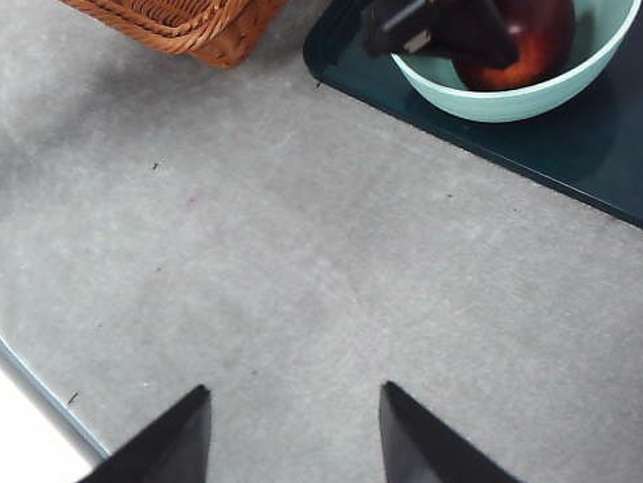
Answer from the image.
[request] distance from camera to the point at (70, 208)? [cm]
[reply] about 41.3 centimeters
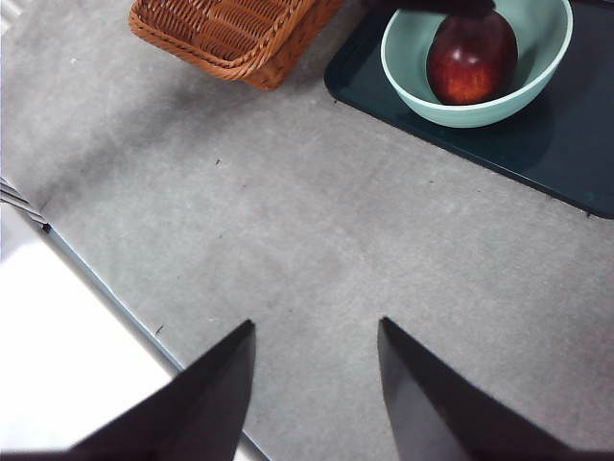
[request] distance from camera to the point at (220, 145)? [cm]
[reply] about 41.5 centimeters
